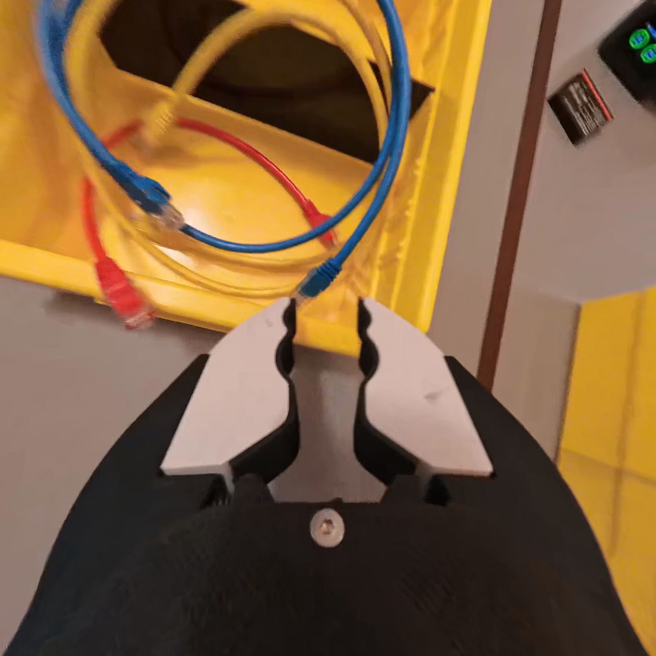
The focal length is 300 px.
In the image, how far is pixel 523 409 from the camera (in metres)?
0.256

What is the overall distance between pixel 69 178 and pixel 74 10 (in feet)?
0.261

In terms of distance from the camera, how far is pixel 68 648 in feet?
0.129

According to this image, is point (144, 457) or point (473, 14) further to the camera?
point (473, 14)

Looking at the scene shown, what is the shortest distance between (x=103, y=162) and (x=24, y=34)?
72 millimetres

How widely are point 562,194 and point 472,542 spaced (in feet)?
1.121

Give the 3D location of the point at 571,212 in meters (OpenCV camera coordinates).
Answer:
(0.228, -0.110, 0.278)

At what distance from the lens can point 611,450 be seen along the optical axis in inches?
8.70

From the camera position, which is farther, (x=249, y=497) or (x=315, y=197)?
(x=315, y=197)

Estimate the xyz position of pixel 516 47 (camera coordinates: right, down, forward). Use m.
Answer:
(0.173, -0.259, 0.268)

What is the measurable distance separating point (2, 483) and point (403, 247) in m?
0.261

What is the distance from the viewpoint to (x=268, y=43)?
0.154 m

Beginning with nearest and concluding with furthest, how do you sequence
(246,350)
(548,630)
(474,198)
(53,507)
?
(548,630) → (246,350) → (53,507) → (474,198)

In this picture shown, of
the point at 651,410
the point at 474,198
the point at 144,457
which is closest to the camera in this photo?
the point at 144,457

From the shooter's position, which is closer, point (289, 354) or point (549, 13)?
point (289, 354)

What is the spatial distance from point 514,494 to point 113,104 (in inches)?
11.08

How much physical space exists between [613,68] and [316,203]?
13.91 inches

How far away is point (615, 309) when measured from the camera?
241 millimetres

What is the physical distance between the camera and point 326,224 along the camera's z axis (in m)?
0.168

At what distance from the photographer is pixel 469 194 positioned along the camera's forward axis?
0.252 m

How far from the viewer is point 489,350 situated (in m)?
0.251

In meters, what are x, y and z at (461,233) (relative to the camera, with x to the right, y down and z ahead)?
(0.112, -0.080, 0.249)

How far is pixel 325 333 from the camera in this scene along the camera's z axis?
165 millimetres
